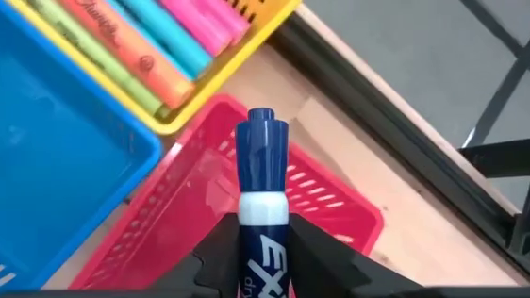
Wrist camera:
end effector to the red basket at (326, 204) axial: 69 mm
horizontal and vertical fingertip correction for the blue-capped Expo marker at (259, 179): Left by 3 mm and up by 21 mm
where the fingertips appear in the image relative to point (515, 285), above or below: Above
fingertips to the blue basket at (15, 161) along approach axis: 70 mm
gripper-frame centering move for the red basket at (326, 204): Right by 45 mm and down by 27 mm
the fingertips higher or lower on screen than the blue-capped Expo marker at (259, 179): Lower
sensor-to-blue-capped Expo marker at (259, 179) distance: 92 mm
